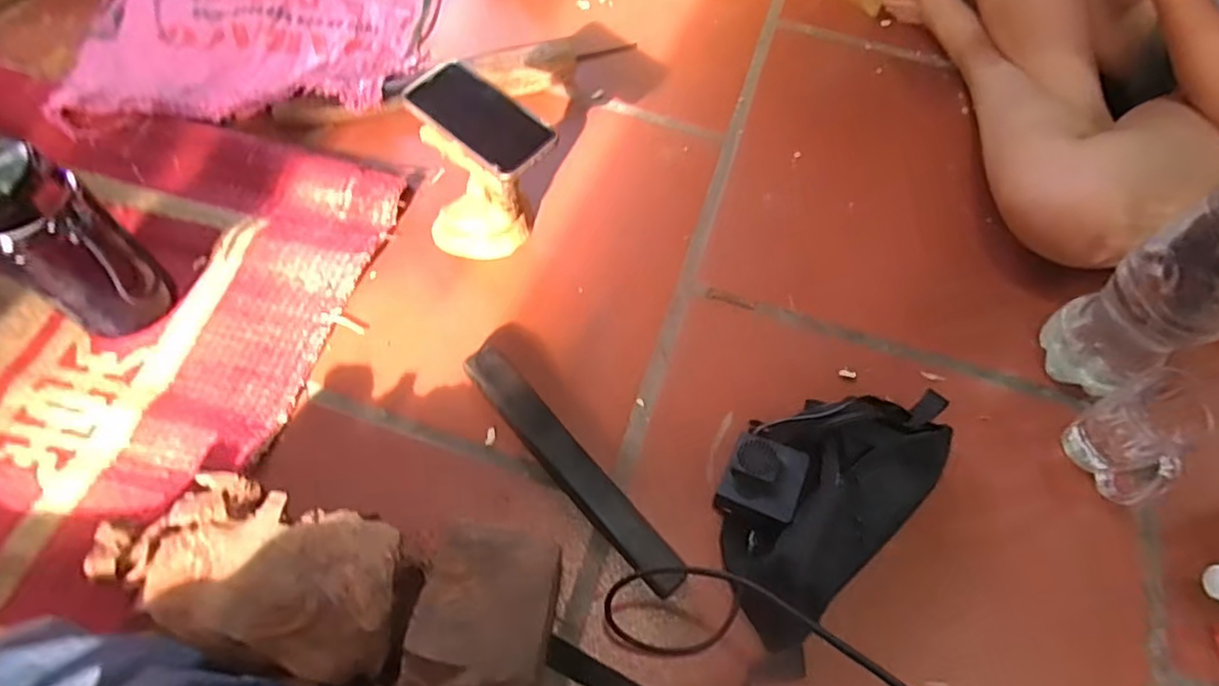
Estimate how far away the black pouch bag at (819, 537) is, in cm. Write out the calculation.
Edges: (940, 394), (763, 645)
Actual span ~ 29.4 cm
Span in pixels = sqrt((940 - 763)**2 + (645 - 394)**2) = 307 px
Focal length ~ 640 px
Depth = focal length * actual span / span in pixels = 640 * 29.4 / 307 = 61.3 cm
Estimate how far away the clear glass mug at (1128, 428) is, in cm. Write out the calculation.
Edges: (1091, 476), (1196, 385)
Actual span ~ 13.7 cm
Span in pixels = sqrt((1196 - 1091)**2 + (476 - 385)**2) = 139 px
Depth = focal length * actual span / span in pixels = 640 * 13.7 / 139 = 63.1 cm
